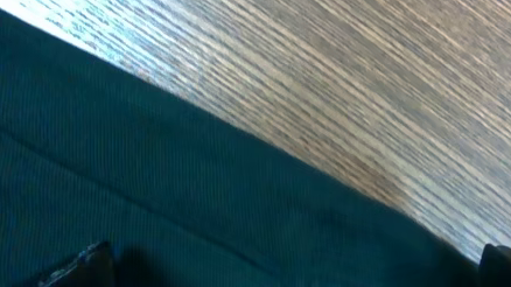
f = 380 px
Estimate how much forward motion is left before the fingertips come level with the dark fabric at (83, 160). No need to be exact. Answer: 2 centimetres in the pointing direction.
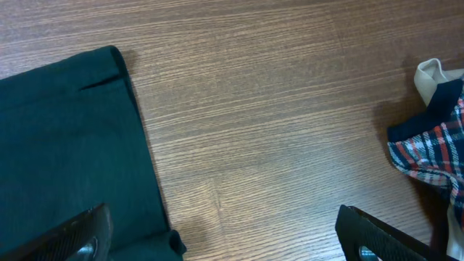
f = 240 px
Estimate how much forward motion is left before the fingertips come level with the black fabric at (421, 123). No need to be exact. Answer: 14 centimetres in the pointing direction.
